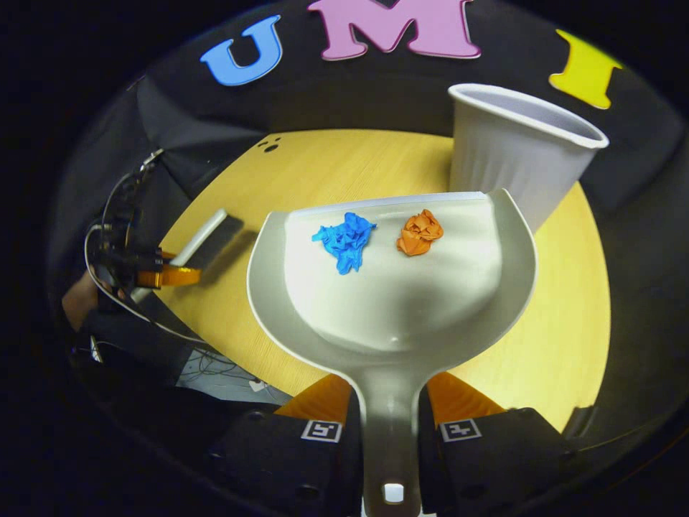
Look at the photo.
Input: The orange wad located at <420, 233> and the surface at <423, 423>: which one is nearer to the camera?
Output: The surface at <423, 423>.
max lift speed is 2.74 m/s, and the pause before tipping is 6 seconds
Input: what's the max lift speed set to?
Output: the max lift speed is 2.74 m/s.
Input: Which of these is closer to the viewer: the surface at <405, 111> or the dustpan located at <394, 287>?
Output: The dustpan located at <394, 287>.
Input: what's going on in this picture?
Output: a gripper is holding a white dustpan with two crumpled wads in it over a wooden table, with a bin, a brush and some colorful letters around it.
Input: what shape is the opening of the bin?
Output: round
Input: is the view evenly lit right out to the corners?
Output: no, the corners are dark
